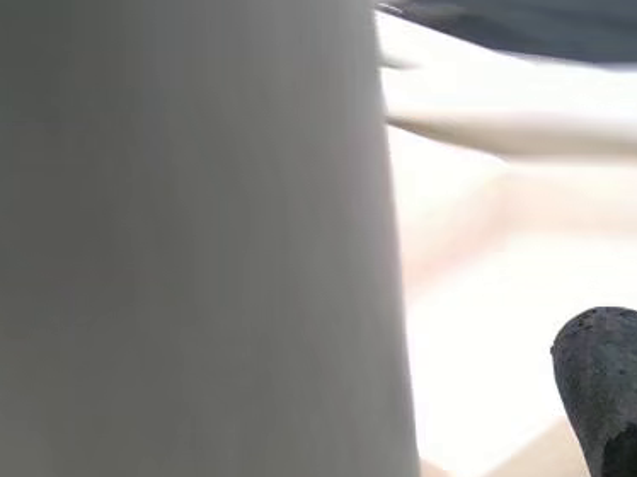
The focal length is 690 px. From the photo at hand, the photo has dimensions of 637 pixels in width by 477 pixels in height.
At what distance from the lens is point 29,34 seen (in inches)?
2.14

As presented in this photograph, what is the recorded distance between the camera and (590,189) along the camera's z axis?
27.4 cm

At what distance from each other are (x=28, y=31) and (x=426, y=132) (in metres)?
0.290

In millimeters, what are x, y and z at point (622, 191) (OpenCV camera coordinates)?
(115, -18, 267)

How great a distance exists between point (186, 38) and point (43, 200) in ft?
0.062

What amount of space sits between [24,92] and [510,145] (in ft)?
0.898

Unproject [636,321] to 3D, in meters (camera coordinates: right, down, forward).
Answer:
(0.043, 0.011, 0.094)

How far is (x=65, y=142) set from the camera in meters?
0.058

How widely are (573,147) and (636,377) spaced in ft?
0.737

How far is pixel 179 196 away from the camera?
6.4cm

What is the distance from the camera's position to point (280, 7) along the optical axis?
68 mm

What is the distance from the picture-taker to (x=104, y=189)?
0.199 feet

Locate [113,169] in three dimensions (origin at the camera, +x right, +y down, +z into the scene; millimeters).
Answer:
(-18, -6, 61)

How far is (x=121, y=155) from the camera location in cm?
6.1

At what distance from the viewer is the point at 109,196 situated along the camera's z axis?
61mm

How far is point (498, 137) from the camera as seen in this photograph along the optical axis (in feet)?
1.012
